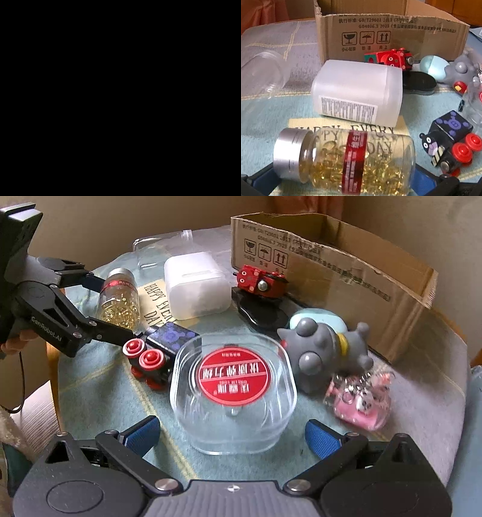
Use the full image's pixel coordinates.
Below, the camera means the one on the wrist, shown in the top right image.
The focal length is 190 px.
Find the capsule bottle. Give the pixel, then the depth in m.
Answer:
(346, 164), 0.108 m

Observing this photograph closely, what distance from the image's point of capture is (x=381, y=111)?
167 millimetres

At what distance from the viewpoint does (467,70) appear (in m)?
0.224

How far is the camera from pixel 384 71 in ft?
0.613

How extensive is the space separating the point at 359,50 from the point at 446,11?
2.548ft

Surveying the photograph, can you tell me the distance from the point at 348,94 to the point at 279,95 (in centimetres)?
9.9

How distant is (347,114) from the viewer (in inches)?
6.99

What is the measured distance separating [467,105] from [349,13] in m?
0.380

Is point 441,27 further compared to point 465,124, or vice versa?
point 441,27

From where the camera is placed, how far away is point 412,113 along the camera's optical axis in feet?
0.684

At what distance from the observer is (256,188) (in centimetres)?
8.7

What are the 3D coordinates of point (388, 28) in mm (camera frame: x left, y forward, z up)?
(-39, 248, 96)

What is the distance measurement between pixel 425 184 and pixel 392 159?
0.027 m

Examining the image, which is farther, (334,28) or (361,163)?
(334,28)

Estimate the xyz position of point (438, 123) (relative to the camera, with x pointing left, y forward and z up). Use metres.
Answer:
(-0.070, 0.159, -0.021)

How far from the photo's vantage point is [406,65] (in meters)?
0.232

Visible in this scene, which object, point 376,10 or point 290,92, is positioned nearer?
point 290,92

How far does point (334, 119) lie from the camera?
191 mm
